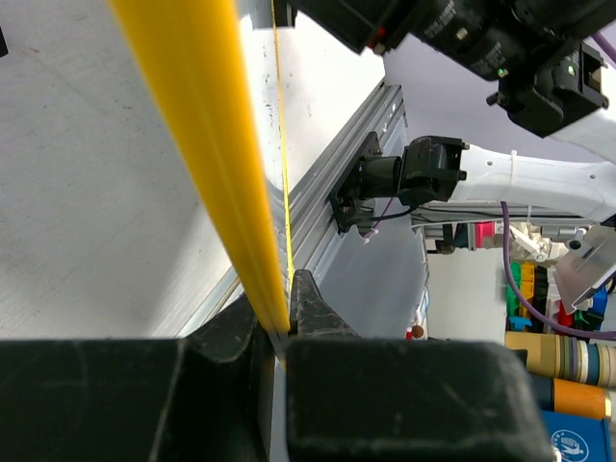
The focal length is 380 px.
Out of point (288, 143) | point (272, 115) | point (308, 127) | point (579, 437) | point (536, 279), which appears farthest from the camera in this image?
point (536, 279)

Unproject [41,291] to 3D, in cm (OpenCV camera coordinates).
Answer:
(-14.0, 3.0, 20.3)

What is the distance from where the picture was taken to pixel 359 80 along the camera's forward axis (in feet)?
1.940

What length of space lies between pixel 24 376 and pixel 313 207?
448 mm

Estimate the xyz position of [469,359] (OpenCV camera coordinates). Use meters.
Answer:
(0.015, 0.011, 0.033)

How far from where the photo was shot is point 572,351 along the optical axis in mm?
2260

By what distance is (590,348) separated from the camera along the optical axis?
2.245m

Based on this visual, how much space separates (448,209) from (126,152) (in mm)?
770

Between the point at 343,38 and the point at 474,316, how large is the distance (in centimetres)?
292.3

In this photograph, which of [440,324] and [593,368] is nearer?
[593,368]

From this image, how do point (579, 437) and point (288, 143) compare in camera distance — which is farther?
point (579, 437)

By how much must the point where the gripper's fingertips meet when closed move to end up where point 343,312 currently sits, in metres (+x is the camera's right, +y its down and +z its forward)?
(0.069, 0.099, 0.419)

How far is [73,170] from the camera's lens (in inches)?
8.48

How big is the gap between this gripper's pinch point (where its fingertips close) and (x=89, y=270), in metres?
0.144

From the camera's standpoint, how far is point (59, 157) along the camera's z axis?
20.8 cm

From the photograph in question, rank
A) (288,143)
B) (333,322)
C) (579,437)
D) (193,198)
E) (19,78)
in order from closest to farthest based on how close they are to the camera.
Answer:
1. (333,322)
2. (19,78)
3. (193,198)
4. (288,143)
5. (579,437)

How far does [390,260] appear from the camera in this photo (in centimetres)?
77.2

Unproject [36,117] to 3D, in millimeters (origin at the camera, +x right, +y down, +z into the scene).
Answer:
(-140, -62, 197)

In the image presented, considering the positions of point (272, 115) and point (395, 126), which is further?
point (395, 126)

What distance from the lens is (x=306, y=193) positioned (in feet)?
1.509

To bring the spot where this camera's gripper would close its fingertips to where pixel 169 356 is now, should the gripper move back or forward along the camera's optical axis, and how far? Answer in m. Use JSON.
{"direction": "back", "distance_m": 0.112}

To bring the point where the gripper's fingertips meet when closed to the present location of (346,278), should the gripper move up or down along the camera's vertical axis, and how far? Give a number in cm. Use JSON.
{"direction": "down", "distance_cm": 5.0}

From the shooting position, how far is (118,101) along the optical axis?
238 mm

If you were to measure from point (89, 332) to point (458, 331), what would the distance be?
295.8cm

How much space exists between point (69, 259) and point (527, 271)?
126.69 inches

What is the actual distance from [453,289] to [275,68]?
2.906 metres

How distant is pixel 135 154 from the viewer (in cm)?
25.0
